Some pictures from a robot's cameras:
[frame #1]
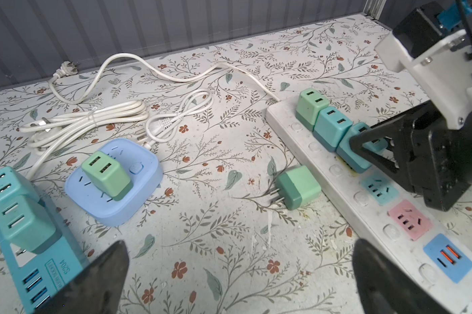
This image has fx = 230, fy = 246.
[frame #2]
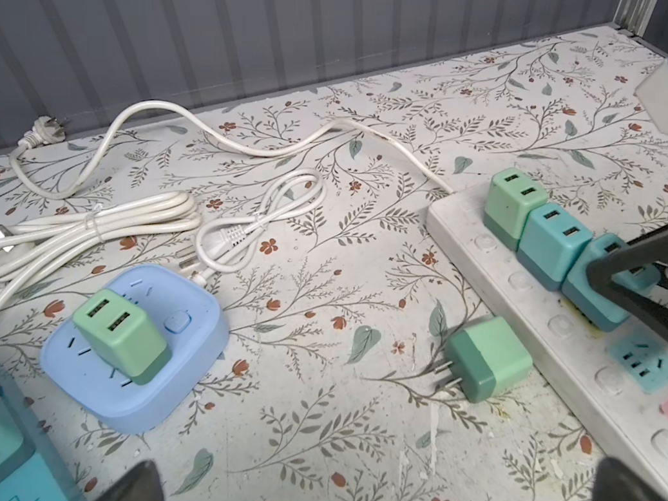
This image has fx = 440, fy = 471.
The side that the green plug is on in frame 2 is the left.
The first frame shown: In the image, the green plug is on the left.
